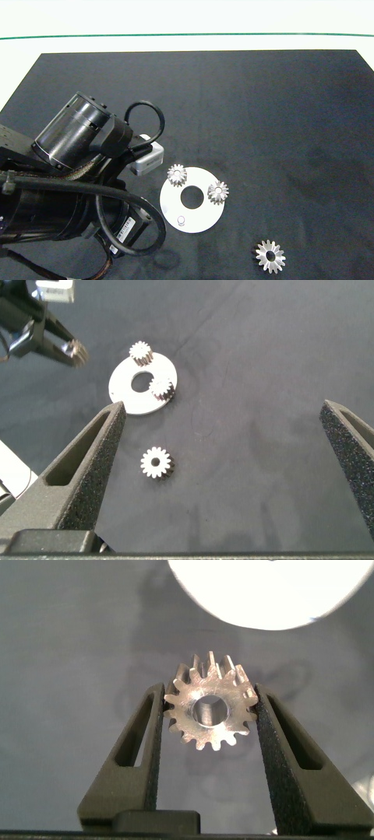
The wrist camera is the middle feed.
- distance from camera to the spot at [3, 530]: 68 mm
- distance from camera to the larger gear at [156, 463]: 426 mm
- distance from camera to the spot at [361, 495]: 89 mm
